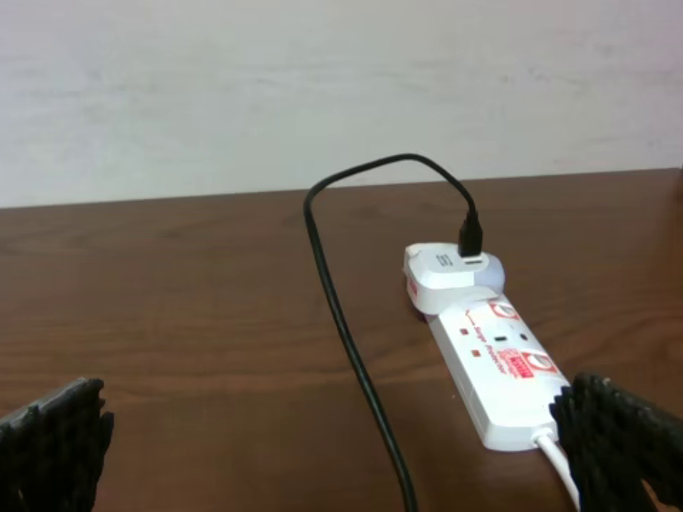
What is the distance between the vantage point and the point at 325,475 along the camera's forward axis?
0.263 metres

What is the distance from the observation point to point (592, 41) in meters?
0.573

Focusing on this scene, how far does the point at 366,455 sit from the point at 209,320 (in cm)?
17.8

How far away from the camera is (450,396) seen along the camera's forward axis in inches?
12.30

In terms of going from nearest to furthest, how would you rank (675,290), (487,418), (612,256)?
(487,418) → (675,290) → (612,256)

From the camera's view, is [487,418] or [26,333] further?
[26,333]

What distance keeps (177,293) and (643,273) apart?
17.13 inches

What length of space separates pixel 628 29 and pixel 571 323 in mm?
415

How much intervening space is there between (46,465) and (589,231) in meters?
0.549

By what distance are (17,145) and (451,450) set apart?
0.591 metres

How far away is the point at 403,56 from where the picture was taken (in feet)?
1.813

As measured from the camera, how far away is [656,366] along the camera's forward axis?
1.118ft

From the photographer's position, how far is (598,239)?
19.63 inches

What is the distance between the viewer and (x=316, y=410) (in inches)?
11.92

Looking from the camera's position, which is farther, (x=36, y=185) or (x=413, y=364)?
(x=36, y=185)

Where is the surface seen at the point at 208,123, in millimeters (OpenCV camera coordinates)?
(-165, -164, 562)

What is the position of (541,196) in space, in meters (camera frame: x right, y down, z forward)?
(0.252, -0.075, 0.593)

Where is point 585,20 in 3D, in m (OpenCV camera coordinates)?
(0.291, -0.282, 0.559)

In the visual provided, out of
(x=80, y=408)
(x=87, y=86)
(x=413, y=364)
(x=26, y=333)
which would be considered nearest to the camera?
(x=80, y=408)

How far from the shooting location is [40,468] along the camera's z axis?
0.069 m

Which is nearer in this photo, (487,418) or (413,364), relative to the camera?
(487,418)

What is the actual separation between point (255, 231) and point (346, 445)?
0.970 ft

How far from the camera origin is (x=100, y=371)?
0.333 meters
